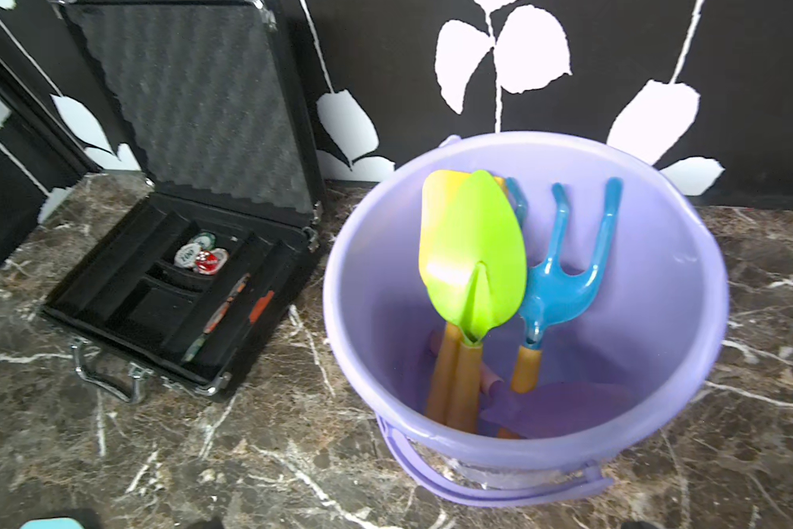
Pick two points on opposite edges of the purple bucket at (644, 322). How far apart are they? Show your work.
Actual size ≈ 20.3 cm
Opposite edges: (384, 181), (650, 433)
Size in pixels = √((650 − 384)² + (433 − 181)²) = 366 px
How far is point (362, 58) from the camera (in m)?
0.454
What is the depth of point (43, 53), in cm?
55.8
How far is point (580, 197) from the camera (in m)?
0.273
